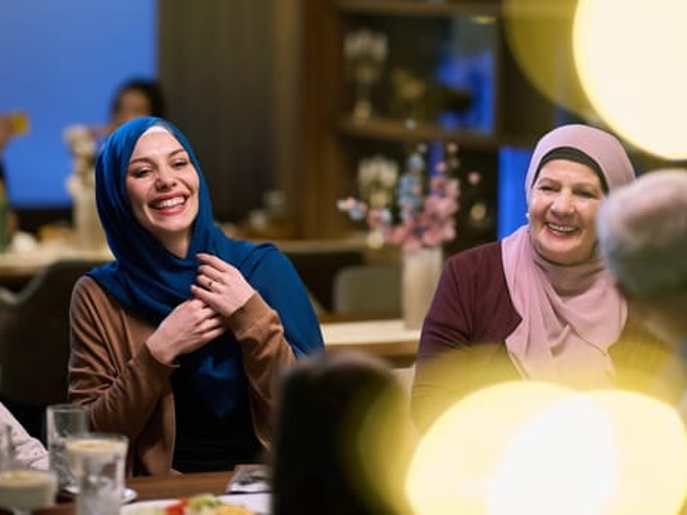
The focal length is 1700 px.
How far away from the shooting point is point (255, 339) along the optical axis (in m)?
3.28

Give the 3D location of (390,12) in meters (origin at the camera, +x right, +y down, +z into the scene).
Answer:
(0.20, -1.04, 7.20)

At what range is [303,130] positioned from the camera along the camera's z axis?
7.82 meters

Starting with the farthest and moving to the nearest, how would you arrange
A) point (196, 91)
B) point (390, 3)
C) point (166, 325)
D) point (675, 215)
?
point (196, 91) > point (390, 3) > point (166, 325) > point (675, 215)

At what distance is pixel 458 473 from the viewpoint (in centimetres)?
255

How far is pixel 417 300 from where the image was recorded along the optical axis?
4666 mm

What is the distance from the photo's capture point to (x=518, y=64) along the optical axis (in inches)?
249

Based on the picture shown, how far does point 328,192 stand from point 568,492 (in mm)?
5531

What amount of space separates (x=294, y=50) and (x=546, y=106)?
1.88 metres

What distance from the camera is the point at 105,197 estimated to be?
136 inches

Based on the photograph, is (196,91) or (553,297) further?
(196,91)

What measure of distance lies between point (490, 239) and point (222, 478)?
155 inches

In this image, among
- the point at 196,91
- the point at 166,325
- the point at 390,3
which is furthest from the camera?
the point at 196,91

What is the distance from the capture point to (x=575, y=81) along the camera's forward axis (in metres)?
5.67

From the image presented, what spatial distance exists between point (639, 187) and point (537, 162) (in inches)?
49.4

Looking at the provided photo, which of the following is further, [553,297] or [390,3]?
[390,3]

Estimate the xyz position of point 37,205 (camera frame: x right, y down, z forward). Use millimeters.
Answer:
(-1502, -256, 8371)

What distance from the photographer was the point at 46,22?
8402mm

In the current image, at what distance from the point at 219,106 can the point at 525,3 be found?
2685 mm

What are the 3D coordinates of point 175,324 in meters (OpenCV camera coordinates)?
(-0.32, 0.13, 3.28)

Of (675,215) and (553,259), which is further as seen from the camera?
(553,259)

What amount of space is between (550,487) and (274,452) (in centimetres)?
50

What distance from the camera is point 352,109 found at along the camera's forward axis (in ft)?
25.4
